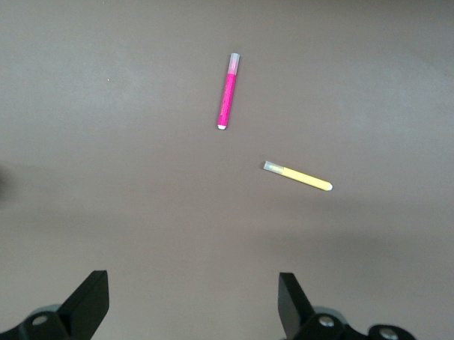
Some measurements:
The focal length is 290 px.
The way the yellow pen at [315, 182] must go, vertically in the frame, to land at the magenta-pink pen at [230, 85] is up.
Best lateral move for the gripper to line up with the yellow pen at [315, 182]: right.
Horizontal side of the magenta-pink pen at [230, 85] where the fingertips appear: left
